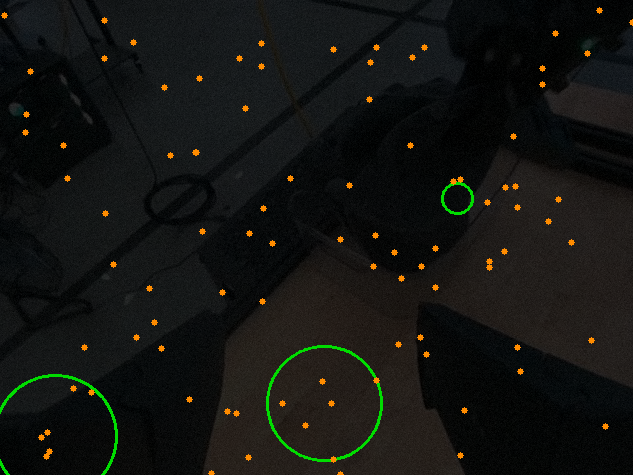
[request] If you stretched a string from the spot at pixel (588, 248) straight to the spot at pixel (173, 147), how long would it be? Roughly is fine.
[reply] They're about 82 in apart.
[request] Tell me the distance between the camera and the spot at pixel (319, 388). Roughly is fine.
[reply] It's 18 in away.
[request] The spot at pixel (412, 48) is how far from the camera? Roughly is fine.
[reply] Estimated at 97 in.
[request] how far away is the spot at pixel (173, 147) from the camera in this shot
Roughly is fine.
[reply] Depth: 88 in.
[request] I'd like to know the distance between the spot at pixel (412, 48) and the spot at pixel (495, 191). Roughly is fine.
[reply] ~86 in
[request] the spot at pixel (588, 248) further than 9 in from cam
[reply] yes
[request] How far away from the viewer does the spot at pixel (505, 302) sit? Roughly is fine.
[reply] Roughly 19 in.
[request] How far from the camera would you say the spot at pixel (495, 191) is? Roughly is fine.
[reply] 22 in, roughly.
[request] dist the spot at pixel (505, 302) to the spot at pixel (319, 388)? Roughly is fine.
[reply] Approximately 9 in.
